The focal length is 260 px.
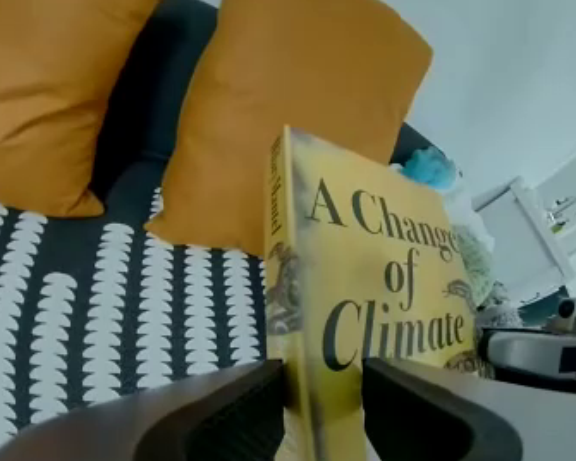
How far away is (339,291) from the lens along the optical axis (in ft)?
0.360

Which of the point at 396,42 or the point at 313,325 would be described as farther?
the point at 396,42

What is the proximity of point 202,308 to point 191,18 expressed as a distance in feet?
1.494

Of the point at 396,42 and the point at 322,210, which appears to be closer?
the point at 322,210

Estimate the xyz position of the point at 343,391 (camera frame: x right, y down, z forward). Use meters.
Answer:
(0.022, 0.068, 0.097)

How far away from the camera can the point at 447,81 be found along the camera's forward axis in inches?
21.21

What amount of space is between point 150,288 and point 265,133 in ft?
0.897

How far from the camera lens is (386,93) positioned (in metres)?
0.390

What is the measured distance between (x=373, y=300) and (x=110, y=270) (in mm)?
359

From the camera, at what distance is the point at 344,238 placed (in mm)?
117

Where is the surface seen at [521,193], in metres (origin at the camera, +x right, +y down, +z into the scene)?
(1.015, -0.170, 0.866)

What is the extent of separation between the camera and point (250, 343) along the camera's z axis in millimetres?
380

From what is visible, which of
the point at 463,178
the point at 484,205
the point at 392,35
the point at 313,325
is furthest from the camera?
the point at 484,205

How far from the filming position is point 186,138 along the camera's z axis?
1.158 ft

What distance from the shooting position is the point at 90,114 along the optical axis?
0.292 metres

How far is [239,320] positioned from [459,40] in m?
0.758

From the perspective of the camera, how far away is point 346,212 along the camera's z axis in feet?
0.399

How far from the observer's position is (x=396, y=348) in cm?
11.0

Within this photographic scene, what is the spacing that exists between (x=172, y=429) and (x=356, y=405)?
7.9 cm

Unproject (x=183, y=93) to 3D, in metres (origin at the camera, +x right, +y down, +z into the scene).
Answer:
(-0.189, -0.240, 0.421)

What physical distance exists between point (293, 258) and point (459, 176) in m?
0.901

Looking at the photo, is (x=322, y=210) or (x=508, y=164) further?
(x=508, y=164)

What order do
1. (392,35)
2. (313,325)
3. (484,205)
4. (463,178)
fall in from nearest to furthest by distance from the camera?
(313,325) → (392,35) → (463,178) → (484,205)
